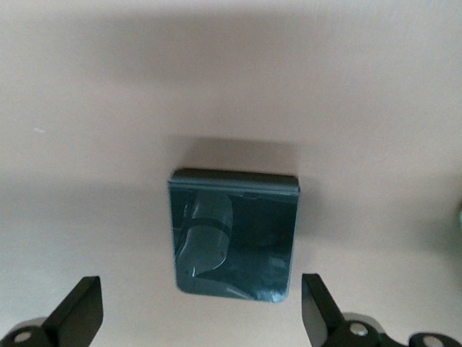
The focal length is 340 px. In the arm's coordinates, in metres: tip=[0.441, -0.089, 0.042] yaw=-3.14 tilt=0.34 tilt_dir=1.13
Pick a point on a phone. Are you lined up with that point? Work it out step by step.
Phone: at (236, 234)
Going straight down, the gripper lands at: (213, 236)
Offset right in the picture ≈ 0.013 m
Offset up in the picture ≈ 0.002 m
Picture right, in the arm's axes = (cos(yaw), sin(yaw)) = (cos(-3.14), sin(-3.14)) = (-1.000, -0.002)
Picture up, in the arm's axes = (-sin(yaw), cos(yaw)) = (0.002, -1.000)
Move = offset right * picture right + offset up * picture up = 0.013 * (-1.000, -0.002) + 0.002 * (0.002, -1.000) = (-0.013, -0.002) m
New position = tip + move = (0.441, -0.089) + (-0.013, -0.002) = (0.428, -0.091) m
Length of the move = sqrt((-0.013)^2 + (-0.002)^2) = 0.013 m
Lined up (within 0.02 m)? 0.013 < 0.02, so yes
